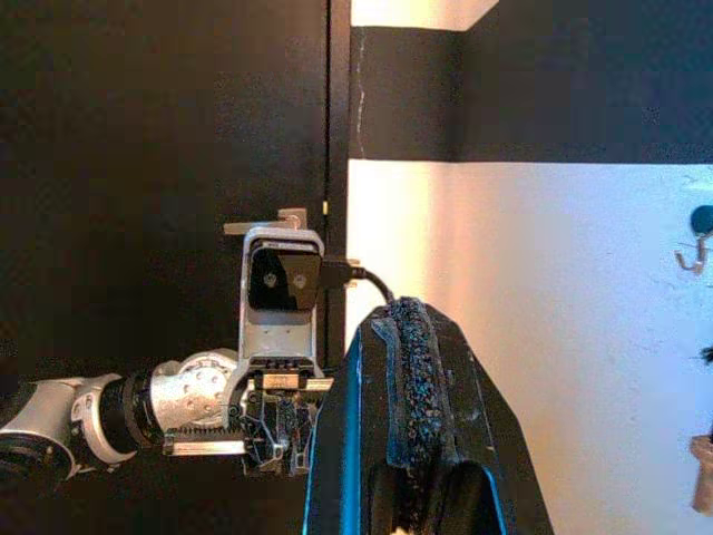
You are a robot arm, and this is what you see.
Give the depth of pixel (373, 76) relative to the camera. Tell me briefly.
About 79.6 centimetres from the camera.
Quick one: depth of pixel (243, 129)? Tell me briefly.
78.8 centimetres or so.
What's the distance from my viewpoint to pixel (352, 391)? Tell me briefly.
It's 7.8 centimetres away.
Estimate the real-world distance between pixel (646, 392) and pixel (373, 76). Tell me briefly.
Estimated: 65.7 centimetres.
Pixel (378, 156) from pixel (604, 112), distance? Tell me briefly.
It comes to 46.6 centimetres.
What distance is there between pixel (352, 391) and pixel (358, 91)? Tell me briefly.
Somewhere around 78.8 centimetres.
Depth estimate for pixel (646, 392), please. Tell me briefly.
Looks like 32.7 centimetres.
